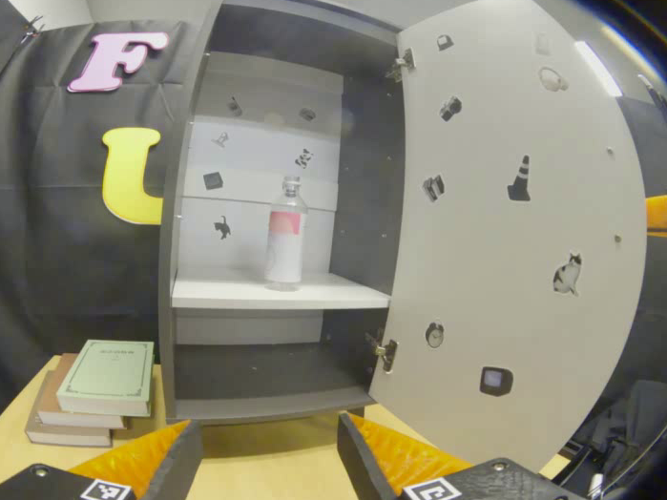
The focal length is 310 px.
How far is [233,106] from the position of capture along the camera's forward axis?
645 millimetres

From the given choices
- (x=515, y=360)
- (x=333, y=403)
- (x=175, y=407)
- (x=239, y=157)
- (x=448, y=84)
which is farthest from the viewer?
(x=239, y=157)

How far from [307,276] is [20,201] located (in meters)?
0.873

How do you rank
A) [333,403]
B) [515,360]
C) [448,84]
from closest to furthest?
[515,360] → [448,84] → [333,403]

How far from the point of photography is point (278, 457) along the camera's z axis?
1.480 ft

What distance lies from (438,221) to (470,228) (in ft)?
0.214

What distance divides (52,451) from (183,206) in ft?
2.178

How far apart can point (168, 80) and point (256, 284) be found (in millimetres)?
863

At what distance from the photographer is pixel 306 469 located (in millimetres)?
425

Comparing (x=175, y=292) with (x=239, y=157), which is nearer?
(x=175, y=292)

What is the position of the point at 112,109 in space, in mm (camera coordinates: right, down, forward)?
(-645, -528, 666)

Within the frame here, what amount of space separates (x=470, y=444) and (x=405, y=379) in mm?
176

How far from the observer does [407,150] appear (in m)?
0.513

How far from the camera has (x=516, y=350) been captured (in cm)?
29.6

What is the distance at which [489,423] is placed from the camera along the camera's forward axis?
0.965 ft

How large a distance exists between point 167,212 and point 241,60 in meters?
0.612

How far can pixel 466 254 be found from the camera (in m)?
0.389

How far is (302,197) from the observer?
2.418ft

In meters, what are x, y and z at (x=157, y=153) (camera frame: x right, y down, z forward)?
(-0.489, -0.335, 0.736)

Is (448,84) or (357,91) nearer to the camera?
(448,84)

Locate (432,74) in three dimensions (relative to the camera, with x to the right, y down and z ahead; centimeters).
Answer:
(19.1, -34.2, 42.9)

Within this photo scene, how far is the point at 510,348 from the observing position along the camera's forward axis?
0.304 m

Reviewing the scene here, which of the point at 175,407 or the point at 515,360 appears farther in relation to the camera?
the point at 175,407
